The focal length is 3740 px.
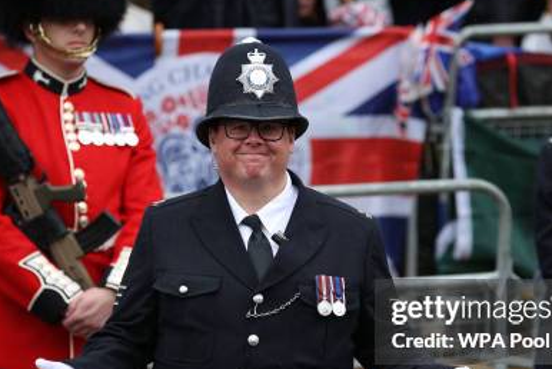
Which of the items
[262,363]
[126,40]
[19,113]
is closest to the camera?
[262,363]

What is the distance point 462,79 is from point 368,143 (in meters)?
0.64

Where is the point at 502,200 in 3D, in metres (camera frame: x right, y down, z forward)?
(0.91, 0.07, 15.01)

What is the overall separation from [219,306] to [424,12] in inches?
502

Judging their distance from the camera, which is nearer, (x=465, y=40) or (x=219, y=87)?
(x=219, y=87)

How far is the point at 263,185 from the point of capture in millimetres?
10188

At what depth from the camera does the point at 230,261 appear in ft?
33.2

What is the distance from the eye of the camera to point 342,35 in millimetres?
20321

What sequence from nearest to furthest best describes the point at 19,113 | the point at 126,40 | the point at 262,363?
the point at 262,363
the point at 19,113
the point at 126,40

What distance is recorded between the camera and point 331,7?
21761 millimetres

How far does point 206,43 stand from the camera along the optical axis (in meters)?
19.7

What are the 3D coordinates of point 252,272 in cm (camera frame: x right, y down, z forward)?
(-6, 24, 1009)

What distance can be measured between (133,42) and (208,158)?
751 mm

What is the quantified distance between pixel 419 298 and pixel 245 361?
4465 millimetres

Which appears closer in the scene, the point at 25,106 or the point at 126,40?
the point at 25,106

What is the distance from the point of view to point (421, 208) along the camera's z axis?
20886 mm

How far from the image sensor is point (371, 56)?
20.4 metres

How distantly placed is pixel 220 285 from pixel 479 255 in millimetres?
10047

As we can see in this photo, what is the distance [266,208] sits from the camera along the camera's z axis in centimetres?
1023

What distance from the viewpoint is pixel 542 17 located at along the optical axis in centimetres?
2271

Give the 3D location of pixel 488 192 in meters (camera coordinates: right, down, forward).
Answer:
(0.86, 0.03, 15.15)

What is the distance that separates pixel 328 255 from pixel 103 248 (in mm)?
2577

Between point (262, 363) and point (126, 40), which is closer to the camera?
point (262, 363)
